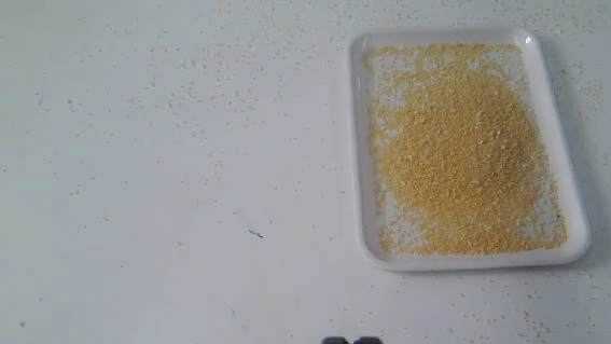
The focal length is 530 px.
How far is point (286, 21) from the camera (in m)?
0.56
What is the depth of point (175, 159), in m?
0.48
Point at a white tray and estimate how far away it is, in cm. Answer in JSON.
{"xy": [575, 245], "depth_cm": 44.1}
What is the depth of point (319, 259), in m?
0.44
